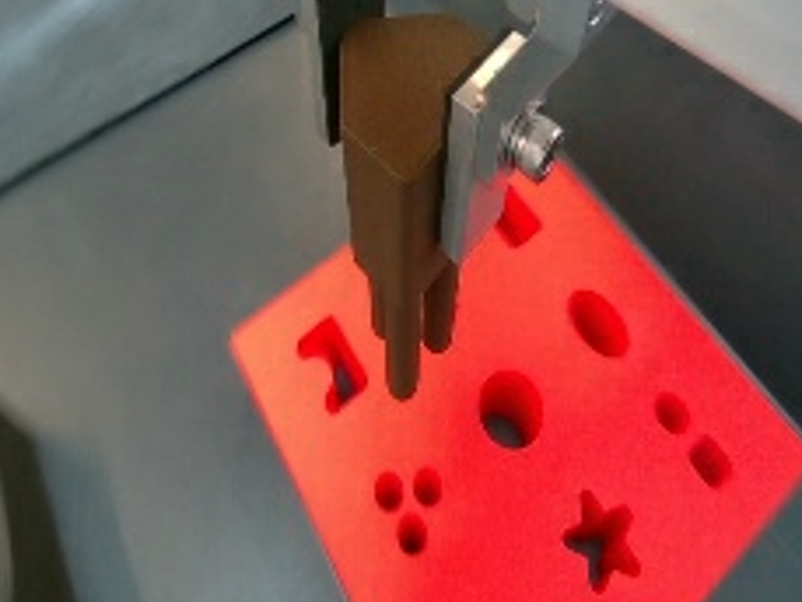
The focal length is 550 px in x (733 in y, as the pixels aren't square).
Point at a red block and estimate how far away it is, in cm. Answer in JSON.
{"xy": [562, 491], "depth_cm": 27.8}
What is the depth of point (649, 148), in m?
0.353
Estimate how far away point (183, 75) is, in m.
0.483
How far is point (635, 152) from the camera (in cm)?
36.4
